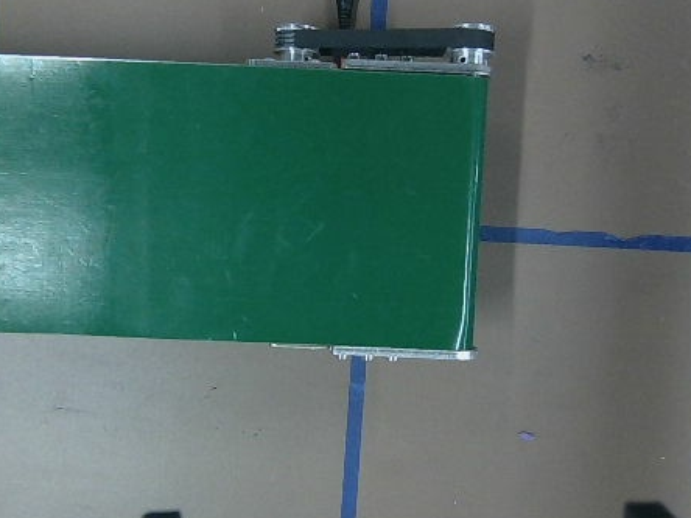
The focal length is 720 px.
The depth of the surface at (425, 50) is 388 mm.
The depth of the surface at (14, 495) is 475 mm.
The depth of the surface at (515, 190) is 461 mm.
